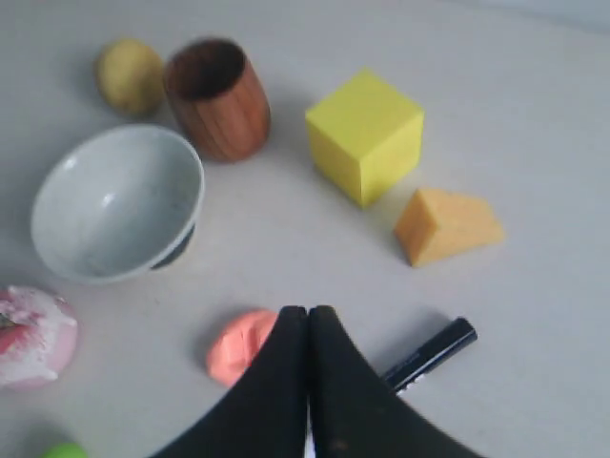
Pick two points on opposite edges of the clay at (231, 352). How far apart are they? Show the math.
True size: about 5.4 cm
Opposite edges: (214, 378), (262, 309)
Size in the image = sqrt((262 - 214)^2 + (378 - 309)^2) = 84 px
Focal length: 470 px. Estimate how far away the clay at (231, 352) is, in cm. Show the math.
Depth = focal length * true size / size in the image = 470 * 5.4 / 84 = 30.2 cm
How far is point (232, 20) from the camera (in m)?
0.500
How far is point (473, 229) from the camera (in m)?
0.311
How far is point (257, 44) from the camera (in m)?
0.476
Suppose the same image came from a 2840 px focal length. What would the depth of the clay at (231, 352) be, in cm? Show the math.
Depth = focal length * true size / size in the image = 2840 * 5.4 / 84 = 182.6 cm
